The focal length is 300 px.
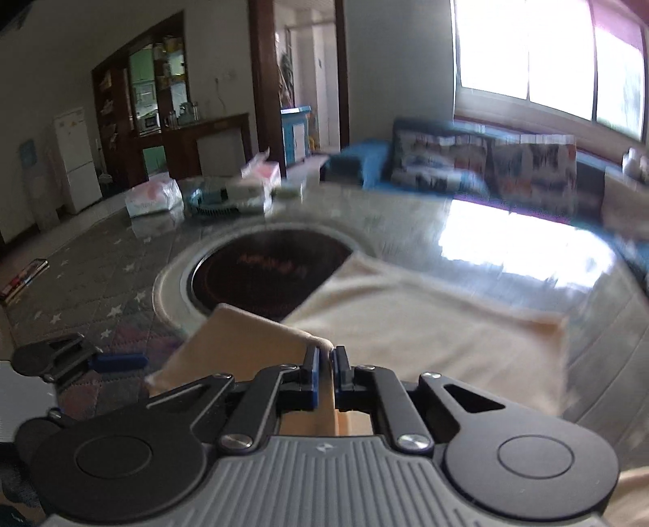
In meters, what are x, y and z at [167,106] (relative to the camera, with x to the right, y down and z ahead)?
(-1.835, -2.047, 2.735)

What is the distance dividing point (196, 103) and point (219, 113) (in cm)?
26.2

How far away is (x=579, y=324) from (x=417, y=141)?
1.756 metres

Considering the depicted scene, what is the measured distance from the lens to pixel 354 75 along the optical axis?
181.7cm

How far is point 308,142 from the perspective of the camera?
12.082 feet

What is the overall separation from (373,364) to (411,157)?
5.771 feet

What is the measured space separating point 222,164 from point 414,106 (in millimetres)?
1790

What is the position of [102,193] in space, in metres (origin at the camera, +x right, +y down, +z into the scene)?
(-3.297, -1.308, 3.438)

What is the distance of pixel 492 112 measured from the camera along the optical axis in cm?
199.3

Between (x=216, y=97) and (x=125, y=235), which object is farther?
(x=216, y=97)

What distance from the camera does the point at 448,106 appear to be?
5.555 feet

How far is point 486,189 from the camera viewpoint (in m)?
1.560

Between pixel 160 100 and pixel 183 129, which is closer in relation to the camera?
pixel 183 129

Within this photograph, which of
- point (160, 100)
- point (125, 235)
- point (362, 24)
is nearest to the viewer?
point (125, 235)

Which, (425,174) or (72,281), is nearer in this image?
(72,281)

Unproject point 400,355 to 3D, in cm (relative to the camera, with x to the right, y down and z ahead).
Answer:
(6.9, 6.7, 26.3)

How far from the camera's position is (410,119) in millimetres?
1804

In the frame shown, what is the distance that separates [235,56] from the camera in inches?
79.46

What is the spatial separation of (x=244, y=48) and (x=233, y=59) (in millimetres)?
159

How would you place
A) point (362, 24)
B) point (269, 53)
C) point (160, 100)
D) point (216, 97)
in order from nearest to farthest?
point (362, 24) → point (269, 53) → point (216, 97) → point (160, 100)

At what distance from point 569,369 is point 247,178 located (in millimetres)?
622

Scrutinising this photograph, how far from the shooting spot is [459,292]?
1.087ft

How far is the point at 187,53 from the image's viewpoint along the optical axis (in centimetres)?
211.9
